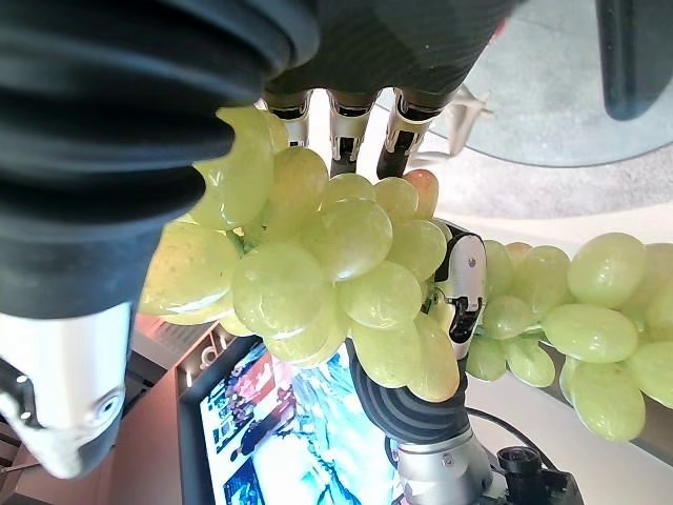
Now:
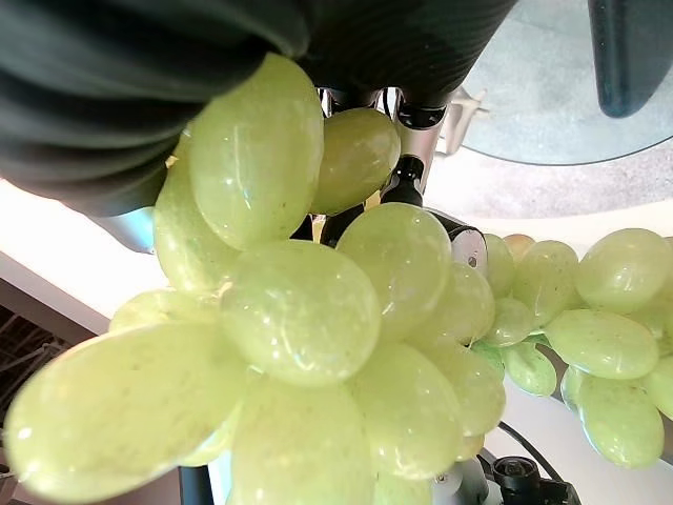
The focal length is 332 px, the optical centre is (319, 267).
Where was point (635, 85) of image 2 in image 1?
[641, 88]
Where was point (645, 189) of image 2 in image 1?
[648, 191]
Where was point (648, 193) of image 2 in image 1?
[652, 194]
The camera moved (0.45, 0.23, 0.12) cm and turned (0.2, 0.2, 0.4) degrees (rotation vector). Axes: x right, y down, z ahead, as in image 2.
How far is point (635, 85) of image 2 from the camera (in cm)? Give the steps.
Match in image 1: (641, 88)
Lens distortion: small
With the camera's turn undone = (641, 88) rotated by (-0.2, -0.2, -0.4) degrees = (637, 88)
Disparity in y = 88 − 85 = 3 px, too small to triangulate
Depth ≈ 43.8 cm
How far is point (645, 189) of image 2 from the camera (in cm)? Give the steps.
Match in image 1: (648, 191)
Lens distortion: small
With the camera's turn undone = (648, 191) rotated by (-0.2, -0.2, -0.4) degrees = (645, 190)
Disparity in y = 190 − 189 = 1 px, too small to triangulate
Depth ≈ 94.3 cm
